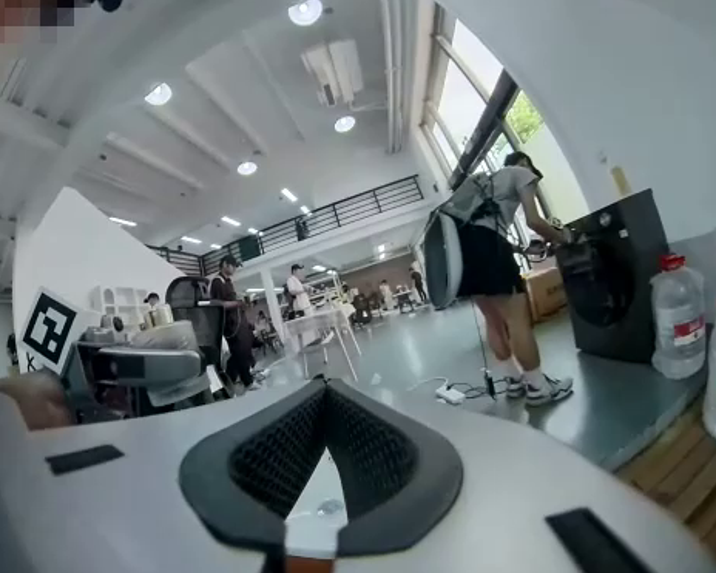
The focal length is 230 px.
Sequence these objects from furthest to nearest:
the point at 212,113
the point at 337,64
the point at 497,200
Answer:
the point at 212,113 > the point at 337,64 > the point at 497,200

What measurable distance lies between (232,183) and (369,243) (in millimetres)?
4814

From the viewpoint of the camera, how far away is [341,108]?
17.152 ft

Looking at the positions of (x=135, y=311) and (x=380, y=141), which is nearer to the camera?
(x=135, y=311)

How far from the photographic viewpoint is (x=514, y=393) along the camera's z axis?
1.21 metres

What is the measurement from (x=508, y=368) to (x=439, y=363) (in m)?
0.97

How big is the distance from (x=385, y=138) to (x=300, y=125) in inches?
103.65

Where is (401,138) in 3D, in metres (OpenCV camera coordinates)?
(1.381, -4.248, 5.985)

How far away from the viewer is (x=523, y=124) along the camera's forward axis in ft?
7.49

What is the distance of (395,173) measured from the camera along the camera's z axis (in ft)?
21.42

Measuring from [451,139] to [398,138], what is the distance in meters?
2.30

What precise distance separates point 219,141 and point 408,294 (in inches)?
276.88

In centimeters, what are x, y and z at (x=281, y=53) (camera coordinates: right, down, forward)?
(-139.3, -472.2, 321.4)

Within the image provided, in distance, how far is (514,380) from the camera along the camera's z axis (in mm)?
1229

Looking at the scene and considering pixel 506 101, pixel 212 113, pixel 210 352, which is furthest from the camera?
pixel 212 113

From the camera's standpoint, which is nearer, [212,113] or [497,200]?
[497,200]

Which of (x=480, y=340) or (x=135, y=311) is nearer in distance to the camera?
(x=480, y=340)

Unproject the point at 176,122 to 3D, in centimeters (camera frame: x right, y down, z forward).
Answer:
(-435.5, -400.4, 382.9)

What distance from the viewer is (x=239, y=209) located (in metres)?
6.61

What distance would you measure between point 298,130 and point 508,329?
22.981 feet

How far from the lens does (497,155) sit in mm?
3128

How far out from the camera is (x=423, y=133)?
537.5 cm

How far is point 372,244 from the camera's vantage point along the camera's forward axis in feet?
22.45
